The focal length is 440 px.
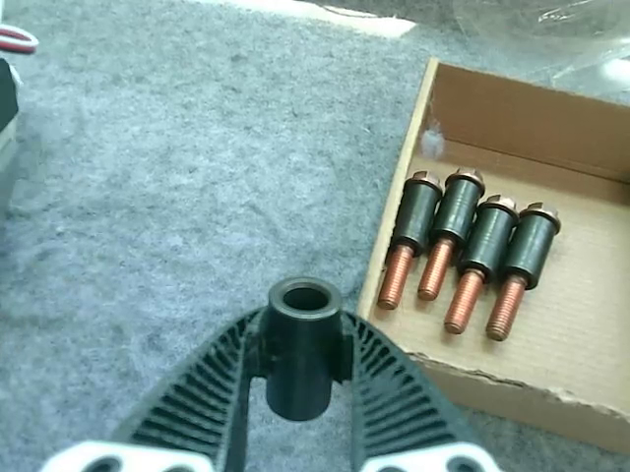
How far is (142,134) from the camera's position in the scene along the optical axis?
25.3 cm

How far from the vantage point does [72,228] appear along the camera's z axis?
0.712 ft

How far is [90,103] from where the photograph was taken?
26.4cm

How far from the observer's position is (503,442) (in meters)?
0.178

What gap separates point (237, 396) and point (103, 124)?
0.730ft

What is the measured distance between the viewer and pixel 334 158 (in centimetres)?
25.3

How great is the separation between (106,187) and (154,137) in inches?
1.60

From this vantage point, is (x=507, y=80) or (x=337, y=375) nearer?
(x=337, y=375)

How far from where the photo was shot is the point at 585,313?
0.208 meters

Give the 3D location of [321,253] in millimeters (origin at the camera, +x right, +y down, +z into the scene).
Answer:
(-2, 8, 219)

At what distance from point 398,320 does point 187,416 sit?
0.434ft

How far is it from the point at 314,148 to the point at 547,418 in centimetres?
17.3

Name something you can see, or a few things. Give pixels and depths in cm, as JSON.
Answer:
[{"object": "black sleeve", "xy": [301, 346], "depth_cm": 10.9}, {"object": "box", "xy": [522, 123], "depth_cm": 24.0}]

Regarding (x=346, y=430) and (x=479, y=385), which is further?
(x=346, y=430)

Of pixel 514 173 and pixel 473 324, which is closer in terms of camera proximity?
pixel 473 324

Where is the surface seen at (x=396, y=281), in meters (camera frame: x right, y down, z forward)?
(0.032, 0.020, 0.200)

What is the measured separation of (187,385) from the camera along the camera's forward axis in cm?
8.9

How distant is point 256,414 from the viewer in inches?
7.00
